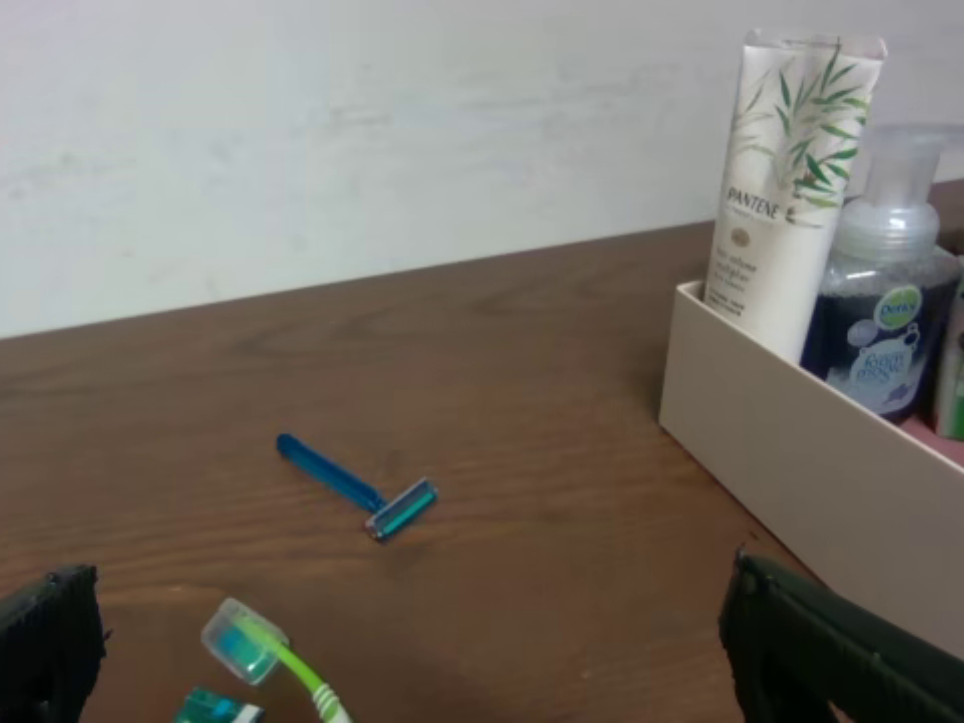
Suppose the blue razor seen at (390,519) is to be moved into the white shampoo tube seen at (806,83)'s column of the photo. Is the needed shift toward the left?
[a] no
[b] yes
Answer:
a
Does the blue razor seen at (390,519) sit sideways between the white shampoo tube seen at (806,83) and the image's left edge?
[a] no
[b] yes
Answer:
b
